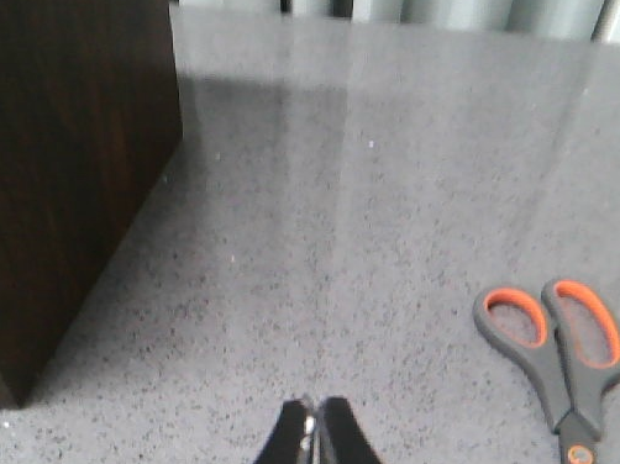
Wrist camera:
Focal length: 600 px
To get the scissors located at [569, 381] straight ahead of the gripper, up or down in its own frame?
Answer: down
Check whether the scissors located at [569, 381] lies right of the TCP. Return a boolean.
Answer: true
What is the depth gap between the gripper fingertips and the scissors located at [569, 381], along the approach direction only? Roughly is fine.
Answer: 0.17 metres
